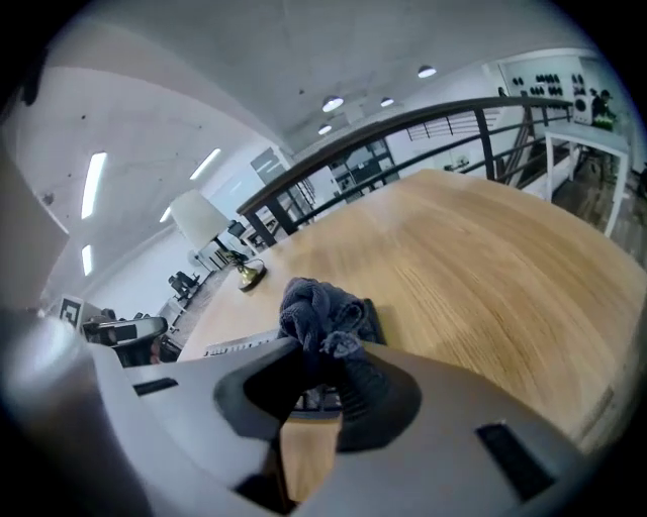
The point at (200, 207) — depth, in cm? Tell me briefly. The distance between the lens and the point at (200, 207) is 36.4 cm.
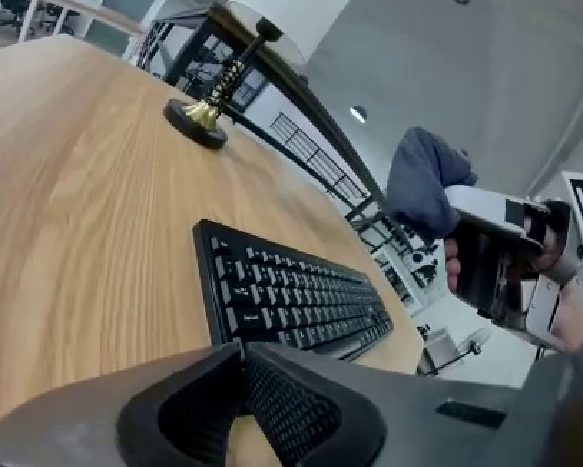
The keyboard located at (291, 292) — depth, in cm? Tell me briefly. The distance between the lens and the keyboard located at (291, 292) is 18.8 cm.
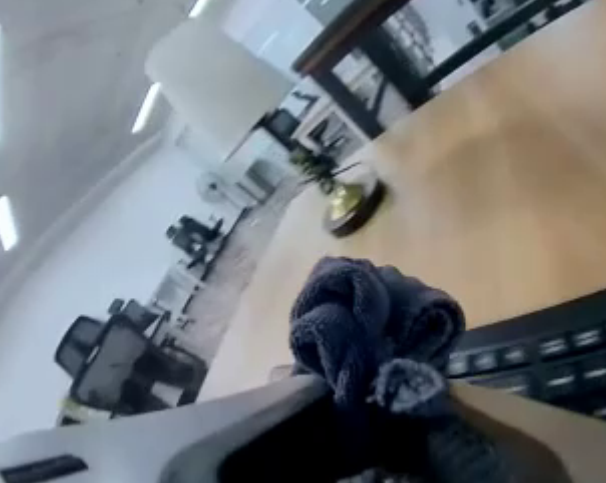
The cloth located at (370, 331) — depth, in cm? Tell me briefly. The distance between the lens and the cloth located at (370, 331) is 9.4 cm.
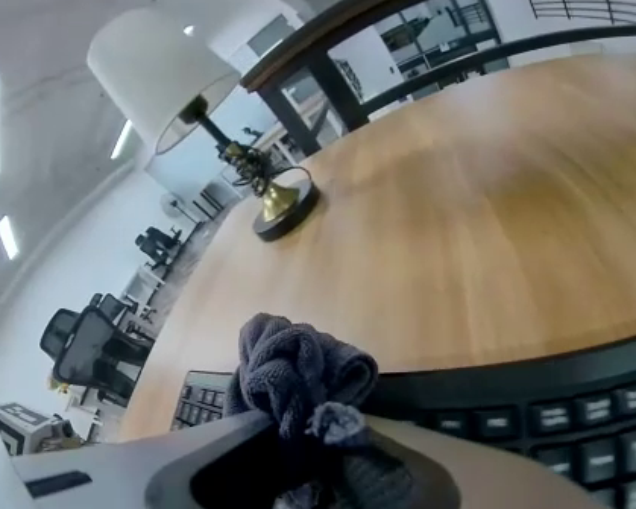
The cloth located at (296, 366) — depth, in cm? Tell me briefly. The distance between the lens and the cloth located at (296, 366) is 8.8 cm.
